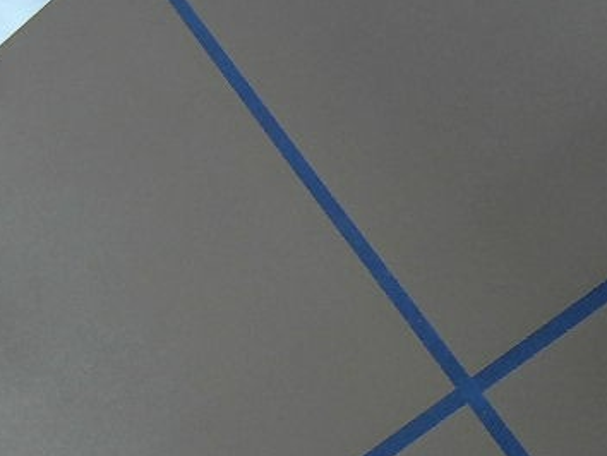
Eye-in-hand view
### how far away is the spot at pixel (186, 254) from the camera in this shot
around 51.2 cm

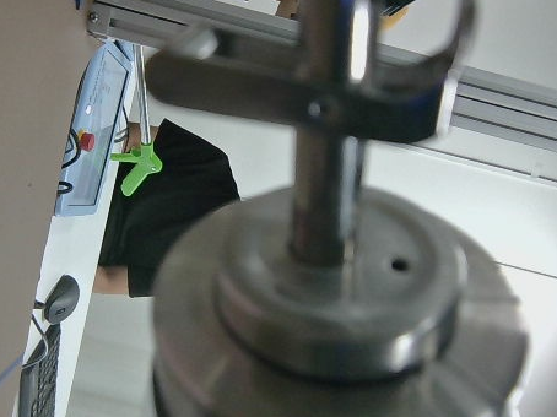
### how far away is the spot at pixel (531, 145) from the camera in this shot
around 58.8 cm

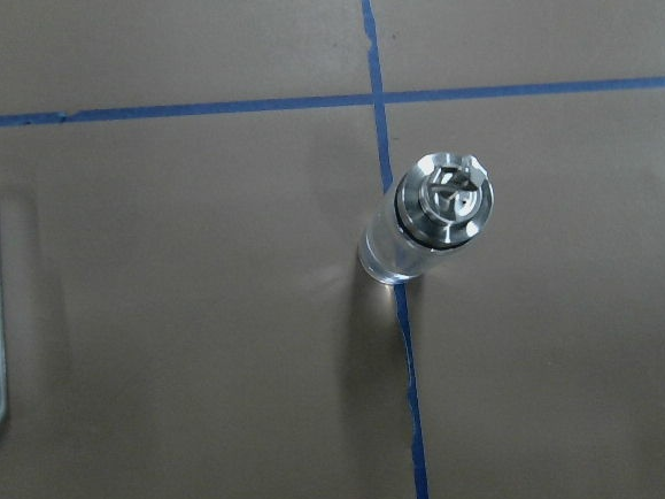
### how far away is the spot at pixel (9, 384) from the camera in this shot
around 40.8 cm

